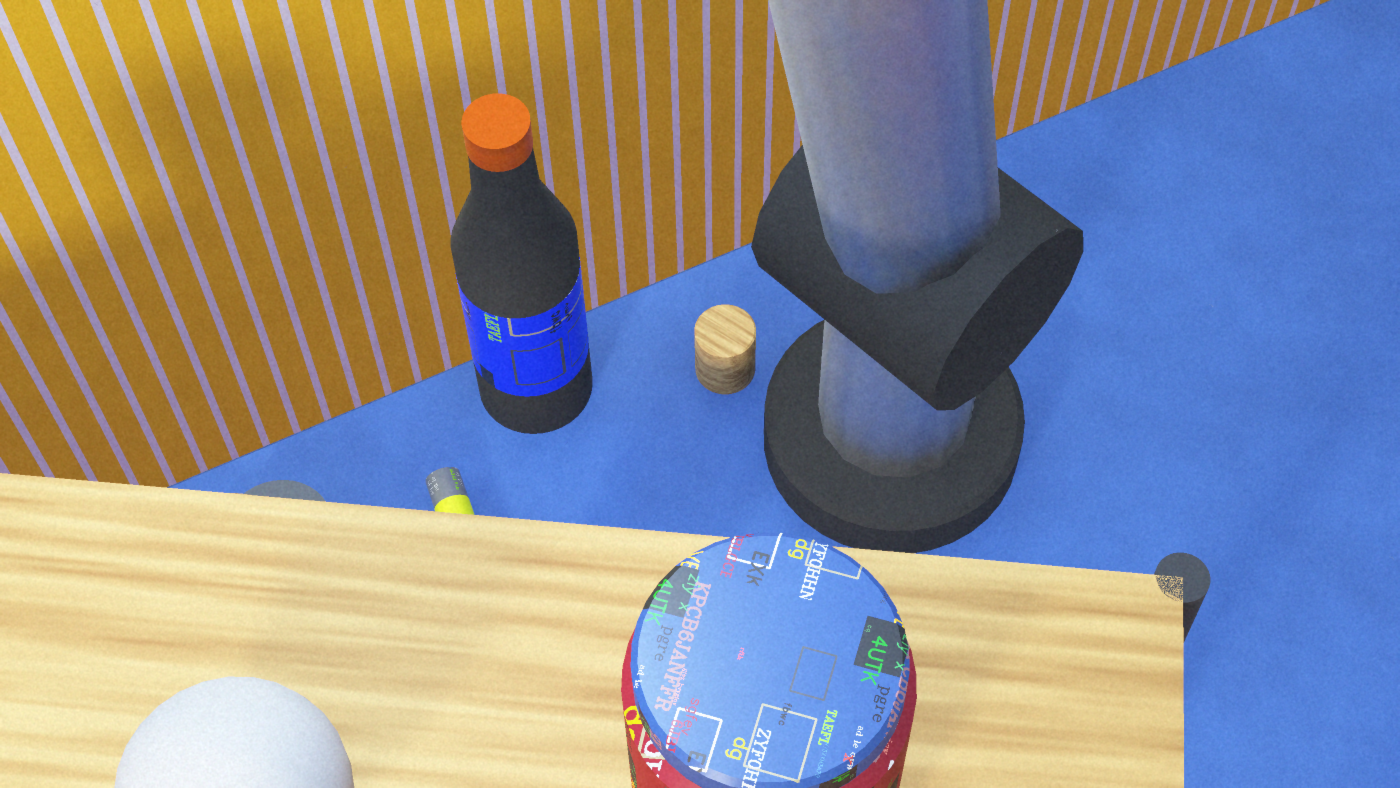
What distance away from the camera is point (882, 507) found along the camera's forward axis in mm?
1083

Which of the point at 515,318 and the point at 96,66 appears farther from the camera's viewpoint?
the point at 96,66

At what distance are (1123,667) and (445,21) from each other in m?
0.887

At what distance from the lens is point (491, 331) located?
1.061 metres

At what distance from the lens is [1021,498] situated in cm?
112.3

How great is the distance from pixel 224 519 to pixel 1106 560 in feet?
1.650

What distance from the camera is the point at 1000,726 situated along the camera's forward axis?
72.7 centimetres

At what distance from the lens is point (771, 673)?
61.0 cm

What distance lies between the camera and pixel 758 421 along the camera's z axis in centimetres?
114.7

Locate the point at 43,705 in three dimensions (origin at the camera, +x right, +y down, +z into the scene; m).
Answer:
(-0.219, 0.104, 0.735)

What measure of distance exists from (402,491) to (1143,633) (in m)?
0.491

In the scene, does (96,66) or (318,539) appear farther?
(96,66)

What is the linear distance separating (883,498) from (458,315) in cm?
77.7

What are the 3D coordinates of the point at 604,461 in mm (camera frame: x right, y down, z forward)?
(-49, 35, 1136)

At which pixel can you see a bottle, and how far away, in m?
(519, 277), 1.019 m

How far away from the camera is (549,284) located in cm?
102.9

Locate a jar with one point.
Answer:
(768, 672)

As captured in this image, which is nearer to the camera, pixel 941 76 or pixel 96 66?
pixel 941 76

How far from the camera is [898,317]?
0.936 metres
